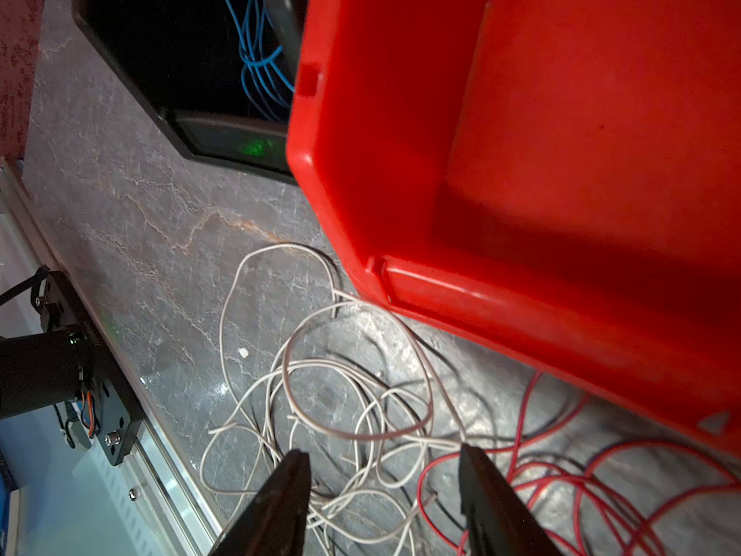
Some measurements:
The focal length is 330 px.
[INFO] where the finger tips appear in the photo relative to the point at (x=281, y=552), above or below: Above
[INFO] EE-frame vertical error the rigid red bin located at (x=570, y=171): Up 69 mm
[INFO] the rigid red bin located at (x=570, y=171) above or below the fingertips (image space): Above
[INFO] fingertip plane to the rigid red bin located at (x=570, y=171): 56 mm
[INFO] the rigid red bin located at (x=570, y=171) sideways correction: Right 66 mm
